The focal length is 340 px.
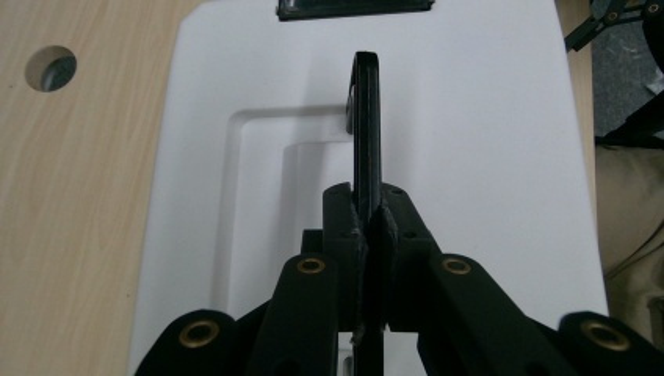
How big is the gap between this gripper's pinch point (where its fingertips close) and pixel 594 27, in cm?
27.3

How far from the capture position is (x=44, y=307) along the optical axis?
0.928 feet

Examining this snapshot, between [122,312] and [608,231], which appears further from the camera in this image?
[608,231]

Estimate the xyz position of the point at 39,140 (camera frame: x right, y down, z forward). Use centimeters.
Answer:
(-27.4, -4.5, 31.6)

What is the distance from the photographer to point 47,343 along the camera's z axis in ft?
0.908

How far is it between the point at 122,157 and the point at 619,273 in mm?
537

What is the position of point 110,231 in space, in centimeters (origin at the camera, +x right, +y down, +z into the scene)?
(-19.4, 3.7, 29.6)

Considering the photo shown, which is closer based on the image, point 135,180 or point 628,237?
point 135,180

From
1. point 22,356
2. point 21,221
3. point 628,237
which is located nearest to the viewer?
point 22,356

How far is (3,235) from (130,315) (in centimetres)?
13.8

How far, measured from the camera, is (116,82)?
32.7cm

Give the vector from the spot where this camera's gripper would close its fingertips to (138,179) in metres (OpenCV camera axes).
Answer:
(-0.184, -0.016, 0.191)

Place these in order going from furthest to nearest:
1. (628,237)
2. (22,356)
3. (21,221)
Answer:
(628,237) → (21,221) → (22,356)

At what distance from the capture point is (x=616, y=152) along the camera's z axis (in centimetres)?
42.4

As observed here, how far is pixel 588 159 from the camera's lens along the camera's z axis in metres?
0.301

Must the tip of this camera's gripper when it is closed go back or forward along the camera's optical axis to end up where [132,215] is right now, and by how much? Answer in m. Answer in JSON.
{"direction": "forward", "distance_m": 0.185}

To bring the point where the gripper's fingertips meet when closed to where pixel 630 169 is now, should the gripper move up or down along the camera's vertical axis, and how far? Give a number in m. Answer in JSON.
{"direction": "up", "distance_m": 0.029}

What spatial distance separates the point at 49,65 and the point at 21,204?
15.2 cm

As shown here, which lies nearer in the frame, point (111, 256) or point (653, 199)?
point (111, 256)

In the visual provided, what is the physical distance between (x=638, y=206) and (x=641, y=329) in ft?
0.440

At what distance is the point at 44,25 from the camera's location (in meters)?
0.344

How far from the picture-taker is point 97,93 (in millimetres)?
325

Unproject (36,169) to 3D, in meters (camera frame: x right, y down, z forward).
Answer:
(-0.271, -0.017, 0.310)

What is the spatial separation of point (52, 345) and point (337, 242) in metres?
0.328

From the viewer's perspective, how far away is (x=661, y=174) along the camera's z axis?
0.392m

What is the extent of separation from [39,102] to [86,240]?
14.8cm

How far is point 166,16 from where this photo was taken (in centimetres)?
33.9
